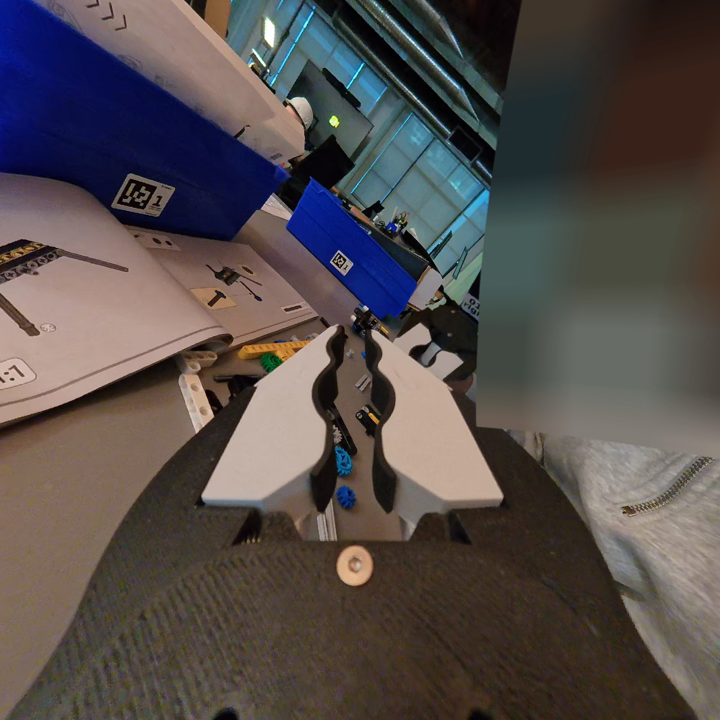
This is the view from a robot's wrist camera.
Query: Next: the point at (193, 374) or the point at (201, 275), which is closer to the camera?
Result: the point at (193, 374)
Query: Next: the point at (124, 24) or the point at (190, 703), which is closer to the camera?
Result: the point at (190, 703)
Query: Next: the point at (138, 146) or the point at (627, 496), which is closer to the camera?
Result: the point at (138, 146)
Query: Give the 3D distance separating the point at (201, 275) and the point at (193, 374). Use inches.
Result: around 5.0 inches
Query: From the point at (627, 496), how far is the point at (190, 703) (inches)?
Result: around 12.1 inches
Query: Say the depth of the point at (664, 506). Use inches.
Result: around 8.4 inches
